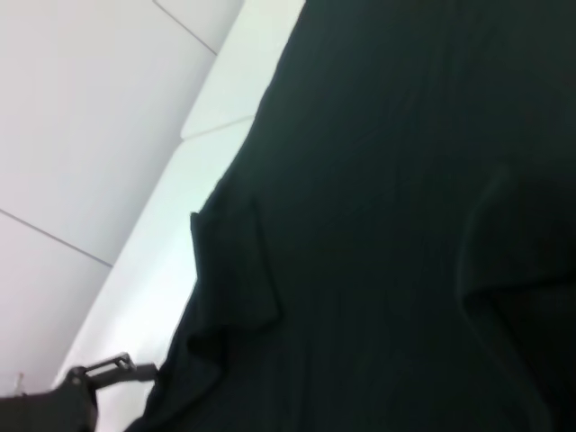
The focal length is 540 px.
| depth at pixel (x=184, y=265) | 62 cm. |
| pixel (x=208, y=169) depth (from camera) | 70 cm. |
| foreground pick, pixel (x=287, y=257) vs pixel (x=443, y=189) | Pixel (x=443, y=189). |
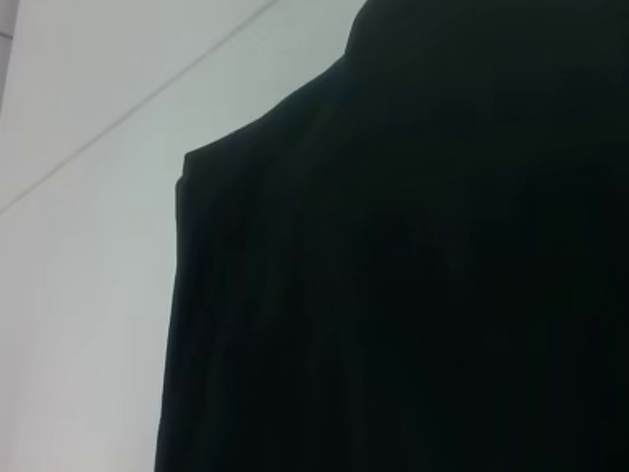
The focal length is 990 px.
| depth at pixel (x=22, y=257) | 71 cm. |
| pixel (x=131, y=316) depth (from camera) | 53 cm. |
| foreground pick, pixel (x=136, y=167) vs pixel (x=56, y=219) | Pixel (x=136, y=167). |
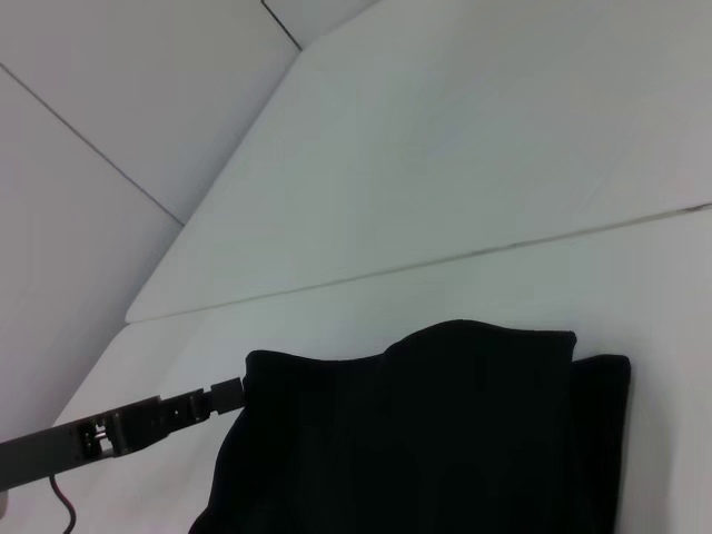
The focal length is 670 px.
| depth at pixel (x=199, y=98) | 100 cm. |
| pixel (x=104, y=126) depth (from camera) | 90 cm. |
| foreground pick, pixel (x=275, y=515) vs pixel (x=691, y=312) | Pixel (x=691, y=312). |
